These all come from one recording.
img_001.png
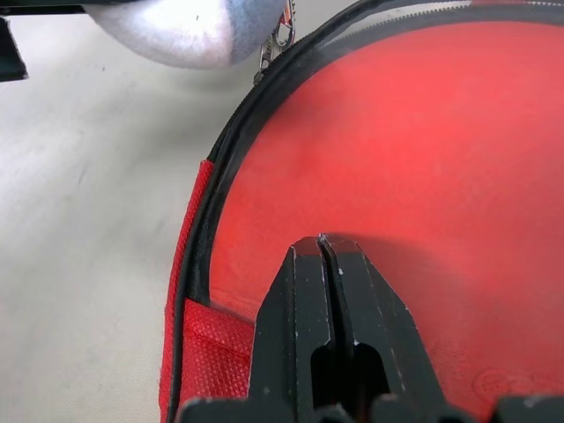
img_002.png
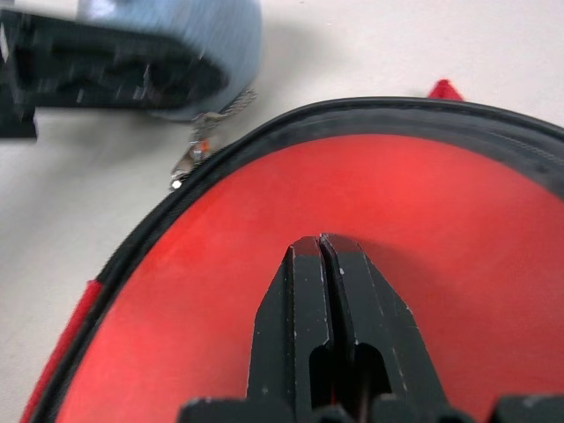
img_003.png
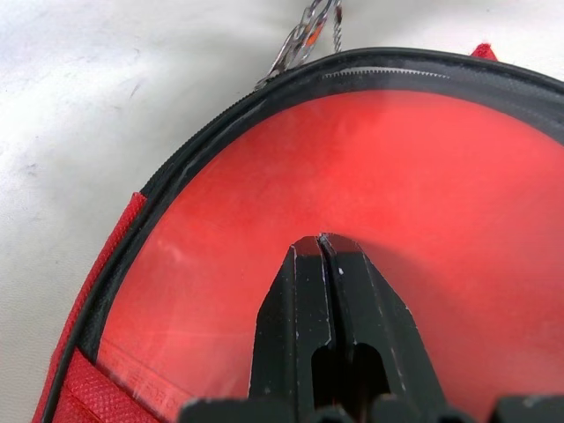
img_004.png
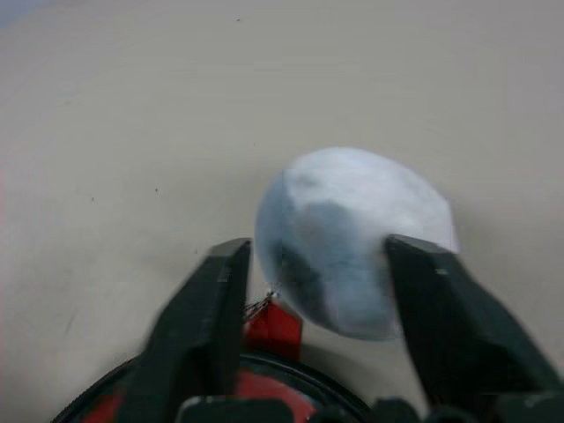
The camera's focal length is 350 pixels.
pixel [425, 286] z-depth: 3.1 inches.
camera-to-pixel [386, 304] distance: 4.0 inches.
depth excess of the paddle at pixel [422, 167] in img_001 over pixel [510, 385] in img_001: 1.2 inches.
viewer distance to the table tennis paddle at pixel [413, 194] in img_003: 4.3 inches.
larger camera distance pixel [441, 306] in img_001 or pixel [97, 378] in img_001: Pixel [97, 378] in img_001.
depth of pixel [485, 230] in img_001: 3.8 inches.
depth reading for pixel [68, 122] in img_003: 6.6 inches.
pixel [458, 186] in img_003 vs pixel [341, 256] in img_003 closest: Pixel [341, 256] in img_003.
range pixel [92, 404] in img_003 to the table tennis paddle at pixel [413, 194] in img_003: 4.3 inches.
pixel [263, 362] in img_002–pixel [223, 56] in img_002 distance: 4.9 inches.
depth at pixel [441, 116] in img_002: 4.8 inches.
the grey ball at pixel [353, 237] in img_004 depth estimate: 3.9 inches.
